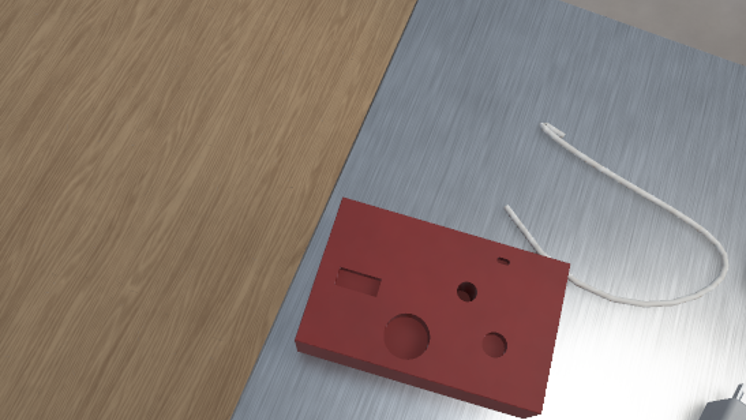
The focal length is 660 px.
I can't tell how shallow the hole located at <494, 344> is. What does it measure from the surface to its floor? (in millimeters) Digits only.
9
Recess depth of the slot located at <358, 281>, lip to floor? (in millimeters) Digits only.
6
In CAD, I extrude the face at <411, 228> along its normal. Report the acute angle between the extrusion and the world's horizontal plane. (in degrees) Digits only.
90
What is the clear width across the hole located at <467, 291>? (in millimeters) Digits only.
15
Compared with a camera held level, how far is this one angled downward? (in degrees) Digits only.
68
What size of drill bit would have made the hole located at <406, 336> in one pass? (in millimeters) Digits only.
32
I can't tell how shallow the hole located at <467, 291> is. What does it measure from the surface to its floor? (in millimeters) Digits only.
25
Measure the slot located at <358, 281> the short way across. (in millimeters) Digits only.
14
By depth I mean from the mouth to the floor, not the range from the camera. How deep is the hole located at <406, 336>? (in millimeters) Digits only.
12
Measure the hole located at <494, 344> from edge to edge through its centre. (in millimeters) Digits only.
18
